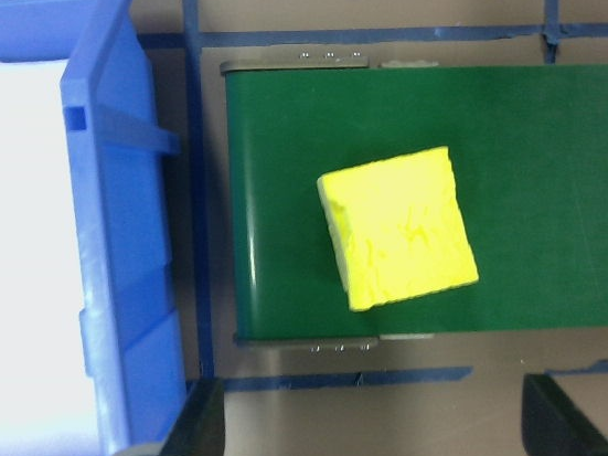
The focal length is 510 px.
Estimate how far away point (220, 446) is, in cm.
13.8
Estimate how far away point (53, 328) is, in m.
0.310
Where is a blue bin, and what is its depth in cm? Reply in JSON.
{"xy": [51, 10], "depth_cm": 28.0}
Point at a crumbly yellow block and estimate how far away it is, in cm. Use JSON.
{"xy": [394, 216], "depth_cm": 26.9}
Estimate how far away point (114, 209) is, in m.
0.235
